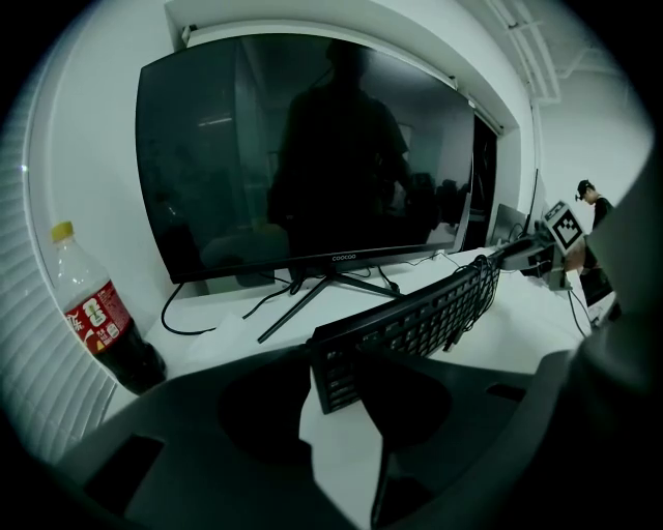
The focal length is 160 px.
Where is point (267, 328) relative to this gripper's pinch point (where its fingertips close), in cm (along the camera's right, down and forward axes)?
(-12.6, 6.5, 15.8)

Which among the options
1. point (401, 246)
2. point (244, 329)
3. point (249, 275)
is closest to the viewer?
point (244, 329)

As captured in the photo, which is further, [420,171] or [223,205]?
[420,171]

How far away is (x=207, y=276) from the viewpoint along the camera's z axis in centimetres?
22.5

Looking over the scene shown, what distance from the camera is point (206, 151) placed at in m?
0.145

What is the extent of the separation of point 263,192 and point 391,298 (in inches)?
12.70

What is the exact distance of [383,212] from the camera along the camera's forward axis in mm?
257

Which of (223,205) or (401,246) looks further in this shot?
(401,246)

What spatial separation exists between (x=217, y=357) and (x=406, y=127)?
1.590 ft

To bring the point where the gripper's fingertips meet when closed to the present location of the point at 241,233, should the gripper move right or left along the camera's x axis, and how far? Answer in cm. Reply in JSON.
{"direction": "left", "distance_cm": 14.1}

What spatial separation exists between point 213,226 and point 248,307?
196 millimetres

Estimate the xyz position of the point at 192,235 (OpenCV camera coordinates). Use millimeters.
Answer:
(-211, -45, 190)

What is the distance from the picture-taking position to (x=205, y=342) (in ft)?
0.732

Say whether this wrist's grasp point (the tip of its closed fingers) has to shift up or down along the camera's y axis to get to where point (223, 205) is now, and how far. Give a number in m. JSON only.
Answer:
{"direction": "up", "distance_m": 0.137}

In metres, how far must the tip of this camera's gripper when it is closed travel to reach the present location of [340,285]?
0.284

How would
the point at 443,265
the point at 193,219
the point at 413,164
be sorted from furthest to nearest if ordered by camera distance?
the point at 443,265
the point at 413,164
the point at 193,219

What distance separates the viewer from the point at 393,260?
1.582ft

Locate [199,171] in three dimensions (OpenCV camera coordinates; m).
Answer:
(-0.176, -0.126, 0.154)

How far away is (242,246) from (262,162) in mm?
127

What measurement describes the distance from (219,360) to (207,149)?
0.309m

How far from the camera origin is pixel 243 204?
195 millimetres

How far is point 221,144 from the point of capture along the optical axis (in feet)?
0.482

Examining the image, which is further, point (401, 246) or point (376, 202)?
point (401, 246)

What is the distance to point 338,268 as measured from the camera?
0.435 m

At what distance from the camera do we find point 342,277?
0.372 metres

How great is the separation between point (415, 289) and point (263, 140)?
0.425m

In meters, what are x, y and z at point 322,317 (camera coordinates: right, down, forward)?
(-0.017, 0.102, 0.295)
